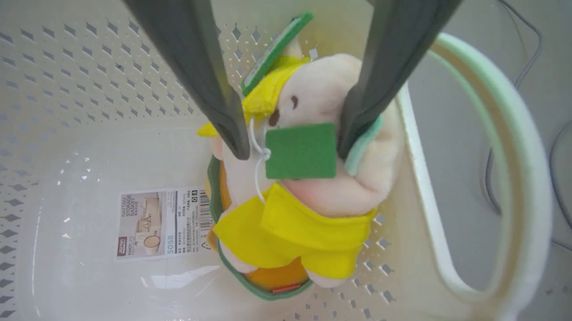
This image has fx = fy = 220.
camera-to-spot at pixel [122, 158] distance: 8.2 inches
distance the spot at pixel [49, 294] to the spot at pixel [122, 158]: 5.0 inches
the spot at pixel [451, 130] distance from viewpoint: 11.7 inches
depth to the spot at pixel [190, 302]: 7.3 inches
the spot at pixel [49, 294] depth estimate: 6.5 inches
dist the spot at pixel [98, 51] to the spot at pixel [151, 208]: 5.2 inches
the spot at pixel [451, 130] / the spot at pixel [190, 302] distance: 14.5 inches
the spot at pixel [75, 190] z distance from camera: 7.6 inches
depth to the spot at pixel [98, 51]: 5.9 inches
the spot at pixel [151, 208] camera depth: 7.9 inches
